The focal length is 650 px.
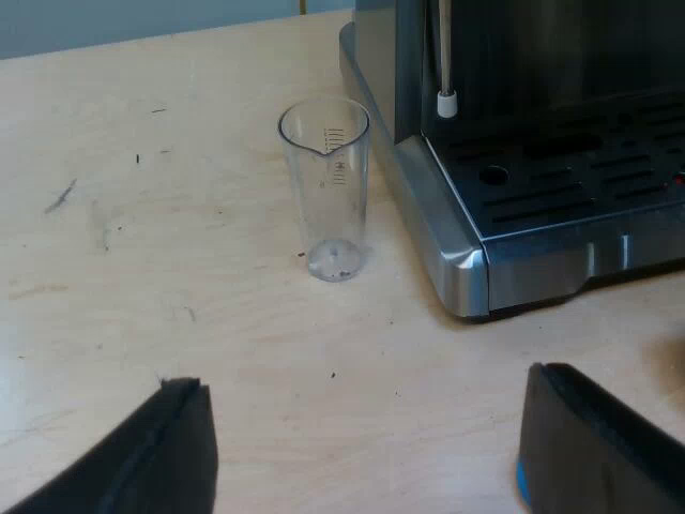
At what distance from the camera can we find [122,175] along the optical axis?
0.524 meters

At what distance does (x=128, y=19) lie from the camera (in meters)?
0.761

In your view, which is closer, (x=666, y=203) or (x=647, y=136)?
(x=666, y=203)

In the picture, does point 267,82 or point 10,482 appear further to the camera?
point 267,82

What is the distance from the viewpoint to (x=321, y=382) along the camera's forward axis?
38.3 cm

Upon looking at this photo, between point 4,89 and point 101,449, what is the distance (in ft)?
2.097

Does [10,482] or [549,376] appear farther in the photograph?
[10,482]

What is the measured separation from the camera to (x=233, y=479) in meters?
0.345

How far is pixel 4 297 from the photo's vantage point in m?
0.440

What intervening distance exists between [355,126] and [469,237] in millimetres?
93

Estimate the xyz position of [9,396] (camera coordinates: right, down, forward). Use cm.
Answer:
(-20.2, 7.3, 38.6)

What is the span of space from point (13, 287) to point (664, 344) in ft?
1.386

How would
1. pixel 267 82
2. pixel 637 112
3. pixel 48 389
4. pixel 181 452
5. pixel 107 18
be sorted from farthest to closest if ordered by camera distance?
pixel 107 18 > pixel 267 82 > pixel 637 112 > pixel 48 389 > pixel 181 452

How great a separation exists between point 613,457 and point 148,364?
35.2 cm

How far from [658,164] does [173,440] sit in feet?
1.329

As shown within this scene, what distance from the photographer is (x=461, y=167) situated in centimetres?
42.4

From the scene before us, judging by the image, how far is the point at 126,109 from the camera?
588mm

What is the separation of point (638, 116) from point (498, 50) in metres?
0.115

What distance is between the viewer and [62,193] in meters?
0.511

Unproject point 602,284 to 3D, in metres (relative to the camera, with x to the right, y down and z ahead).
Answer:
(0.163, 0.007, 0.426)

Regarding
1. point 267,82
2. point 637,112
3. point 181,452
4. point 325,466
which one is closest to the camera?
point 181,452

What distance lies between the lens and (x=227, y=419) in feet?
1.211

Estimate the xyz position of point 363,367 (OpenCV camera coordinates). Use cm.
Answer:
(0.7, 5.7, 38.9)
